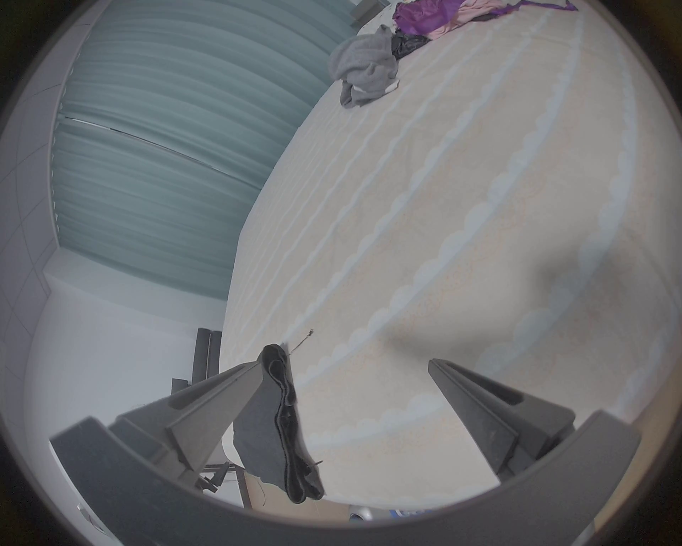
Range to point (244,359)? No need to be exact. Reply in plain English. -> Maybe 415 mm.
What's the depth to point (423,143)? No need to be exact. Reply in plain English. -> Maybe 163 mm.
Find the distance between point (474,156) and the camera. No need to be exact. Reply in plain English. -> I'd say 117 mm.
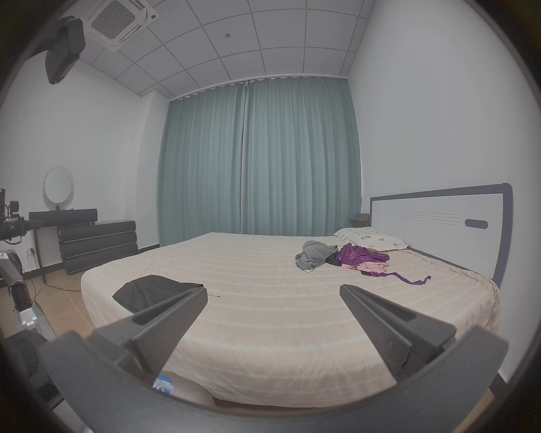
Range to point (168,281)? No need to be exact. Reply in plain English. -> Maybe 496 mm.
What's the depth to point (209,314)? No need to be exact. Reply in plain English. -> Maybe 373 mm.
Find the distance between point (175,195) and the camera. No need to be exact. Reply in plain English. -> I'd say 2175 mm.
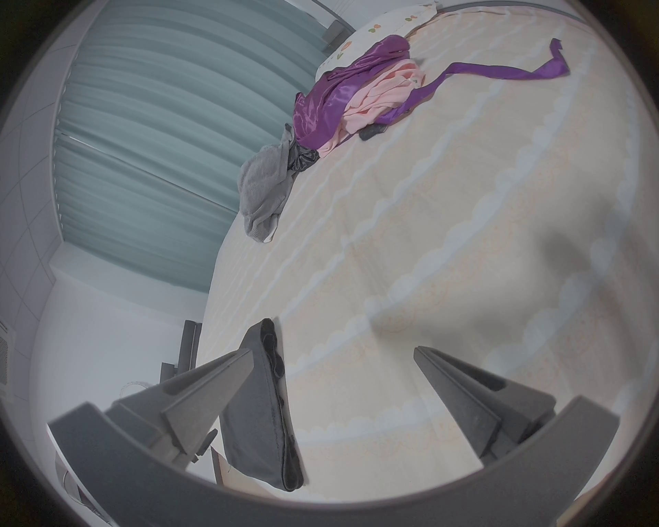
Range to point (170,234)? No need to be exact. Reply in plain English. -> Maybe 1529 mm.
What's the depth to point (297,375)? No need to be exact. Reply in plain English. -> Maybe 180 mm.
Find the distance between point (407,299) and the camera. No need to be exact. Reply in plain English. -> I'd say 120 mm.
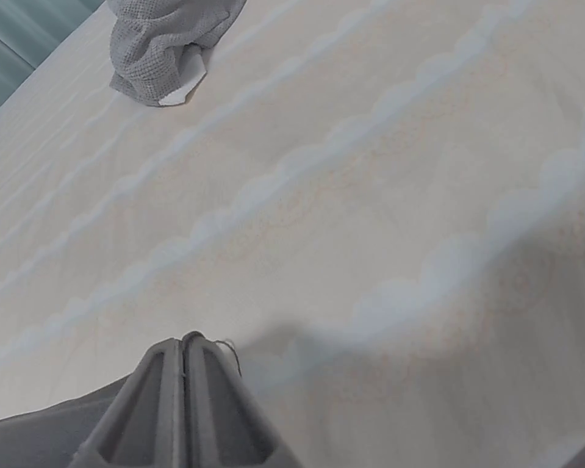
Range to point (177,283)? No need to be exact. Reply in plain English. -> Maybe 153 mm.
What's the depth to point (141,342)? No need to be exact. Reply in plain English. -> Maybe 145 mm.
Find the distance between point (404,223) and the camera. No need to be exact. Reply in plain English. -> I'd say 127 mm.
